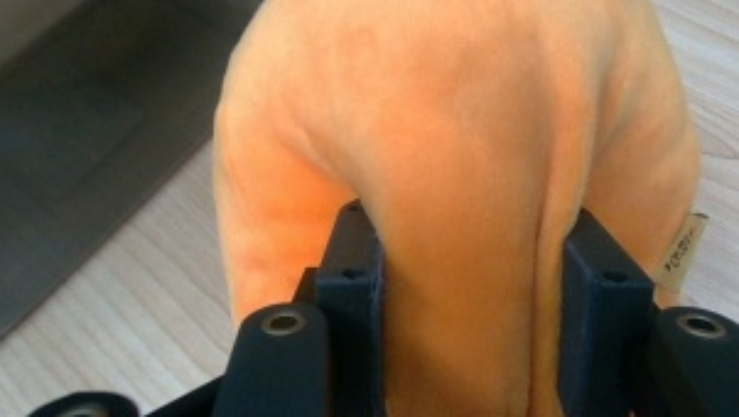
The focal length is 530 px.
The distance from the point at column 516, row 320 to the soft orange plush toy at column 465, row 106 is 4 cm.
The distance from the point at column 168, row 18 to the point at column 573, row 246 is 25 cm.
The distance from the point at column 104, row 136 to the point at column 529, row 23 is 21 cm.
The distance from the point at column 615, row 295 to the point at column 718, row 271 is 12 cm.
